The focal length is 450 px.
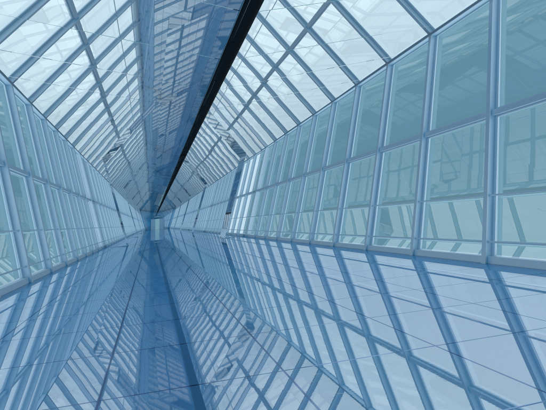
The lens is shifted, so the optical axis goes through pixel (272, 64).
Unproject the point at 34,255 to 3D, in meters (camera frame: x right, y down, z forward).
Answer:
(-10.02, 8.04, 19.00)

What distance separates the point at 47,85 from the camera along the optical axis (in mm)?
11125

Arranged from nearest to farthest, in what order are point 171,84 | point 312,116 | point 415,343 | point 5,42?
point 415,343 < point 5,42 < point 171,84 < point 312,116

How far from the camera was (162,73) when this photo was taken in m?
9.16

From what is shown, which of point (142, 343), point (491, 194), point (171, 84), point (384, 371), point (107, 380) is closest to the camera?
point (384, 371)

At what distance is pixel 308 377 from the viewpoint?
8.15ft

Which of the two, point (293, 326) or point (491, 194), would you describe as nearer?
point (293, 326)

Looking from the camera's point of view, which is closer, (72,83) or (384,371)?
(384,371)

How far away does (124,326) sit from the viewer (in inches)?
162

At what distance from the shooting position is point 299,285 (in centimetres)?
577

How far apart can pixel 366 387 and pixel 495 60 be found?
21.9ft

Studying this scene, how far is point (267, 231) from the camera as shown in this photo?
19437 mm

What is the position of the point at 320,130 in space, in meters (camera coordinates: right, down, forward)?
(3.76, 5.28, 35.95)

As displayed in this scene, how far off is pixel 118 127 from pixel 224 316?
38.7 feet

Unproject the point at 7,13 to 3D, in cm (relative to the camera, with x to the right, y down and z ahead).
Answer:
(-427, -81, 727)

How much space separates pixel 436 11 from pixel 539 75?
47.9 meters

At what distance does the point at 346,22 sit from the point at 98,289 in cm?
573

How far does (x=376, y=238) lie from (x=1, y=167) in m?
28.4

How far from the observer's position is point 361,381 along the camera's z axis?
2.37 metres

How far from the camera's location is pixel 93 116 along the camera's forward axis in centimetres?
1384

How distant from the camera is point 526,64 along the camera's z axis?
1929 inches

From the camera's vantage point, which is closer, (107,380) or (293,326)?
(107,380)

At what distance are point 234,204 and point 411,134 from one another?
21150 mm
